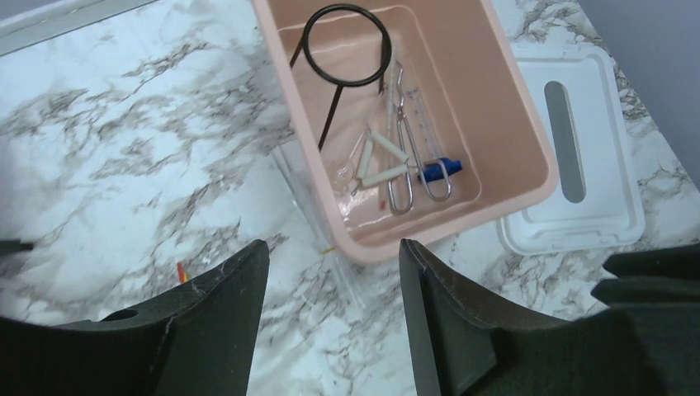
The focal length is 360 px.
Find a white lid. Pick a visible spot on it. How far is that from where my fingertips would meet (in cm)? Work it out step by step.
Where the fingertips would meet: pixel (335, 247), depth ≈ 14.9 cm
White lid: pixel (589, 218), depth ≈ 46.8 cm
Ahead = object depth - fingertip depth = 46.8 - 14.9 = 31.9 cm
Right of the fingertips ≈ 32.0 cm
Down from the fingertips ≈ 0.2 cm
Distance = √(ahead² + right² + down²) = √(31.9² + 32.0² + 0.2²) = 45.2 cm
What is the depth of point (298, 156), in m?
0.426
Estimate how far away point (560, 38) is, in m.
0.525
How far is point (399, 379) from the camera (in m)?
0.407
